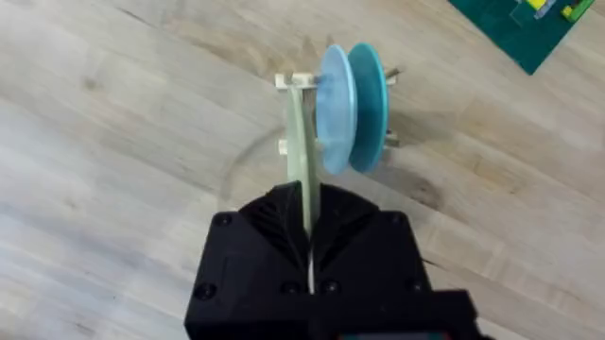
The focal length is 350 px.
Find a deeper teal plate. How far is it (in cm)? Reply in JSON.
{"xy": [366, 65], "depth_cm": 27.5}
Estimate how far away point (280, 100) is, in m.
0.371
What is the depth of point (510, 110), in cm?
38.7
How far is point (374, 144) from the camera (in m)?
0.270
